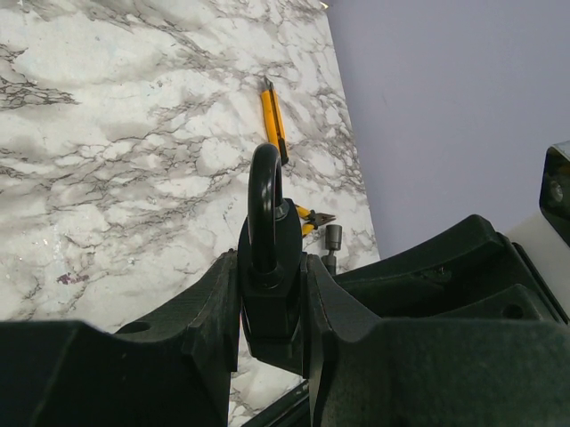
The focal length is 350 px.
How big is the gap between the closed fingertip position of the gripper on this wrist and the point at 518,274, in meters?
0.11

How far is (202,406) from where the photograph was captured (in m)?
0.07

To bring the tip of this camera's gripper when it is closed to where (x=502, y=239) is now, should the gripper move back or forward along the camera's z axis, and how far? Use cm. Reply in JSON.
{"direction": "forward", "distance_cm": 2.1}

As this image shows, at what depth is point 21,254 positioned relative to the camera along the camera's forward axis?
282 millimetres

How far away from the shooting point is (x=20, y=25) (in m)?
0.31

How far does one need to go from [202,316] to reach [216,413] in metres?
0.03

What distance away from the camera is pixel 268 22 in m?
0.61

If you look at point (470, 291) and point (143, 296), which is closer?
point (470, 291)

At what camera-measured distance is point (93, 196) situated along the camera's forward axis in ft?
1.09

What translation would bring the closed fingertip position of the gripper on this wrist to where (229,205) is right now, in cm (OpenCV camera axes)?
(-7.0, -3.6, 31.0)

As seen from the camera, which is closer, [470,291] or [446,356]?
[446,356]

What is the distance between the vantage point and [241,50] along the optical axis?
538 millimetres

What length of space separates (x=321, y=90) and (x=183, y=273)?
0.48m

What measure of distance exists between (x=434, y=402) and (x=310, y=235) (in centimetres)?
54.8

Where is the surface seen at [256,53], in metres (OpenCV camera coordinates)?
(-0.052, -0.266, 0.564)

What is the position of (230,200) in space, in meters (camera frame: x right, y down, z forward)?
(-0.076, -0.023, 0.462)

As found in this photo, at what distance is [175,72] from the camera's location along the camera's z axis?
0.43m

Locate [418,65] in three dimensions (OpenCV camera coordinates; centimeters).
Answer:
(26.0, -30.5, 69.2)

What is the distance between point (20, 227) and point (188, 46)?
0.30m

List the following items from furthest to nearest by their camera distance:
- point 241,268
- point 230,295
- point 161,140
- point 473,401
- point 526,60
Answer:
point 526,60, point 161,140, point 241,268, point 230,295, point 473,401

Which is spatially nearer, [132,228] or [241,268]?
[241,268]

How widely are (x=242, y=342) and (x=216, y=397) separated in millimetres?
367

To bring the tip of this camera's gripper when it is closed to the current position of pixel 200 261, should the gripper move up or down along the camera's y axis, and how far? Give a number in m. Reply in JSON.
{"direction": "down", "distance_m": 0.033}

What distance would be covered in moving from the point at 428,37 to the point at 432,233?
0.39m

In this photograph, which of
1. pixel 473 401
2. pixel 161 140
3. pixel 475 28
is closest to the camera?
pixel 473 401

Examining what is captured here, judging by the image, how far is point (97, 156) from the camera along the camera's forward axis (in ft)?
1.12

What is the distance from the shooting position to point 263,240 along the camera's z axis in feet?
0.37
